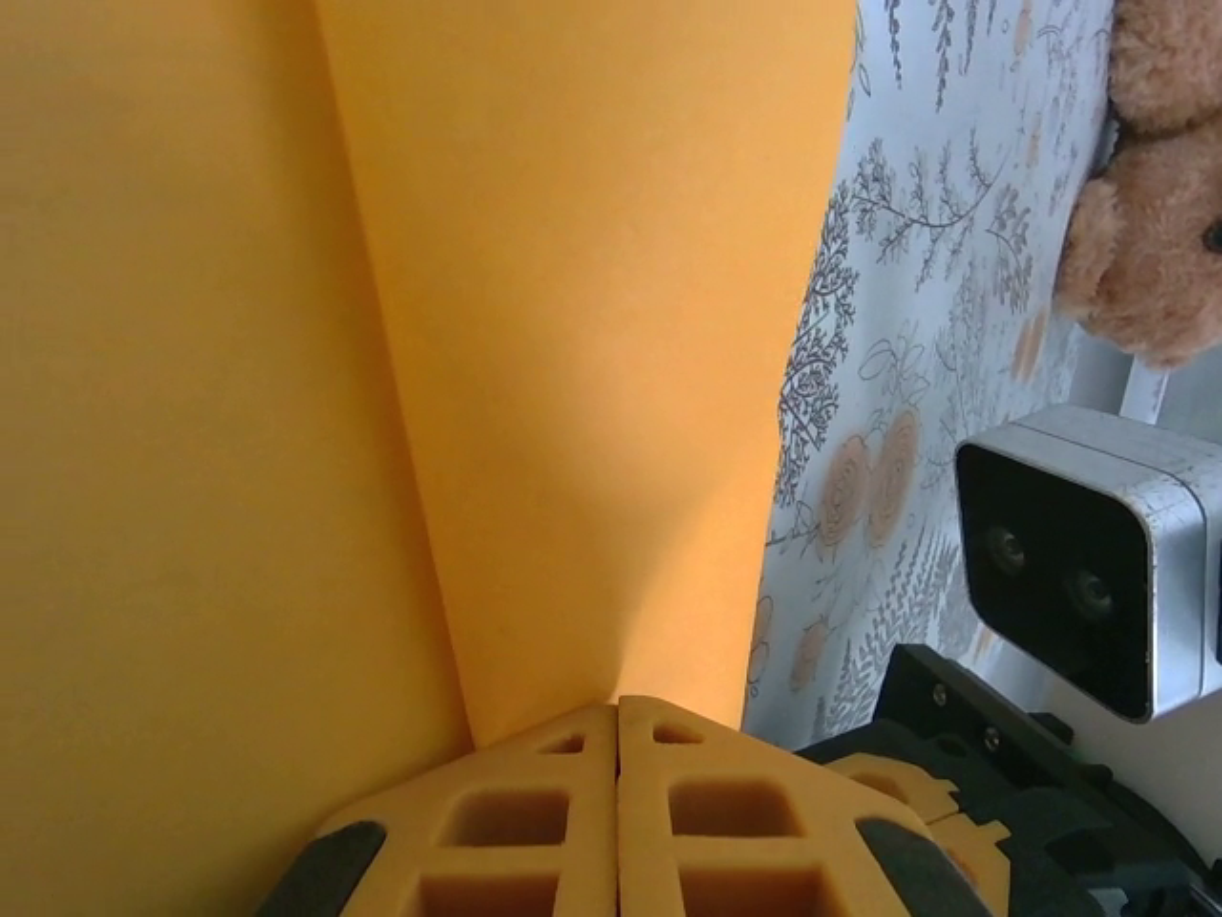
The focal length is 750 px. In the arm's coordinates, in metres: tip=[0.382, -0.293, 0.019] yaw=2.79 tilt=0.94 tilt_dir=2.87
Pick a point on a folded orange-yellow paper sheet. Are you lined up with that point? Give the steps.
Folded orange-yellow paper sheet: pixel (571, 342)
Spot straight below the gripper: (566, 713)
Gap right in the image: about -0.005 m
Gap up in the image: about 0.050 m
Image right, in the arm's axes = (cos(yaw), sin(yaw)) = (cos(2.79), sin(2.79)) = (-0.939, 0.344)
Image up, in the arm's axes = (-sin(yaw), cos(yaw)) = (-0.344, -0.939)
Move = gap right * image right + gap up * image up = -0.005 * (-0.939, 0.344) + 0.050 * (-0.344, -0.939) = (-0.013, -0.049) m
Target = tip + move = (0.382, -0.293) + (-0.013, -0.049) = (0.369, -0.342) m
Length of the move = sqrt((-0.013)^2 + (-0.049)^2) = 0.051 m
Lined up (within 0.02 m)? 0.051 >= 0.02, so no
